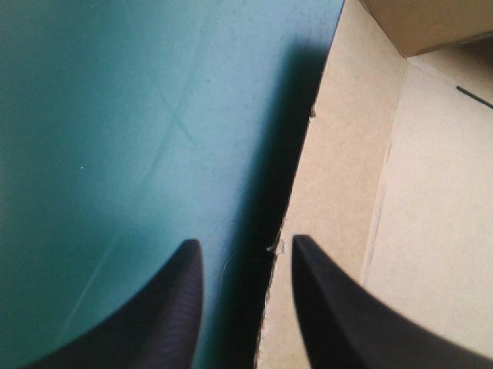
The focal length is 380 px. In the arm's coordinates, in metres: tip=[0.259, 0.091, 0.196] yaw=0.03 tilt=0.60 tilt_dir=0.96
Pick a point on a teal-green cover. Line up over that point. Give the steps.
Teal-green cover: pixel (116, 116)
Where the gripper would land: (172, 238)
Gap right in the picture ≈ -0.032 m
Gap up in the picture ≈ 0.075 m
Picture right, in the arm's axes = (cos(yaw), sin(yaw)) = (cos(0.03), sin(0.03)) = (1.000, 0.030)
Picture up, in the arm's axes = (-sin(yaw), cos(yaw)) = (-0.030, 1.000)
Move = gap right × picture right + gap up × picture up = -0.032 × (1.000, 0.030) + 0.075 × (-0.030, 1.000) = (-0.034, 0.074) m
Goal = tip + move = (0.259, 0.091) + (-0.034, 0.074) = (0.225, 0.165) m
Distance to move = √((-0.034)² + 0.074²) = 0.081 m
Lined up to begin with (within 0.02 m)? 0.081 ≥ 0.02, so no
